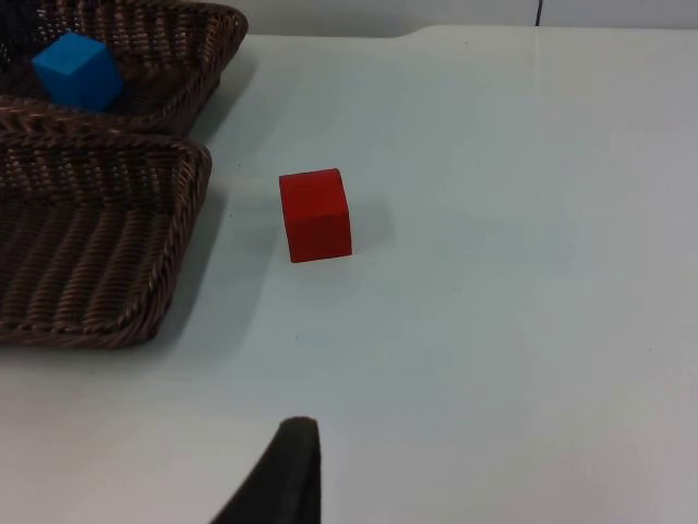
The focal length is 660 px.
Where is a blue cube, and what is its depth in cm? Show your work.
Location: (76, 71)
Edge pixels: (49, 94), (113, 54)
Span in the image = √((113 - 49)² + (94 - 54)²) = 75 px
Actual span ≈ 7.0 cm
Depth = focal length · actual span / span in the image = 660 · 7.0 / 75 = 61.6 cm
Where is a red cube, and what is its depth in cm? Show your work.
Location: (314, 214)
Edge pixels: (309, 171), (322, 259)
Span in the image = √((322 - 309)² + (259 - 171)²) = 89 px
Actual span ≈ 6.7 cm
Depth = focal length · actual span / span in the image = 660 · 6.7 / 89 = 49.7 cm
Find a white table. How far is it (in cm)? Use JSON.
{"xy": [524, 218], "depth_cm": 53.3}
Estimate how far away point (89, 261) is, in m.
0.514
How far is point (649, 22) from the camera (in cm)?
70.1
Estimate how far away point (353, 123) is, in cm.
62.7
